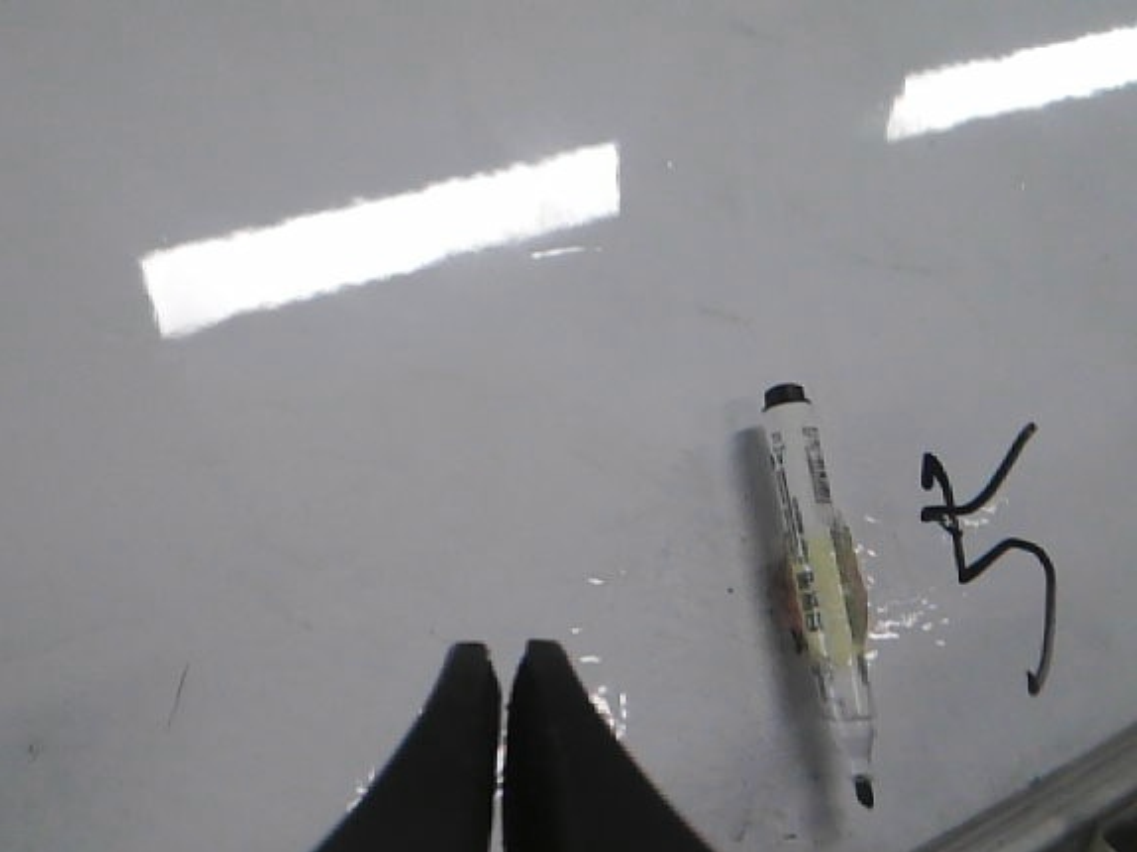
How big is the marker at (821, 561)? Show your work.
Real size ≈ 13.0 cm
Opposite edges: (795, 385), (858, 799)
Size in the image = √((858 − 795)² + (799 − 385)²) = 419 px
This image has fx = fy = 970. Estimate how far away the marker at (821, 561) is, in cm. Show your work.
Depth = focal length × real size / size in the image = 970 × 13.0 / 419 = 30.1 cm
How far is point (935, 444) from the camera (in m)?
0.365
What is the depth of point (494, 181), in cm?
33.7
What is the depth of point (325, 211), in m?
0.315
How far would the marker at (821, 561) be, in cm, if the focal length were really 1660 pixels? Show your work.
Depth = focal length × real size / size in the image = 1660 × 13.0 / 419 = 51.5 cm
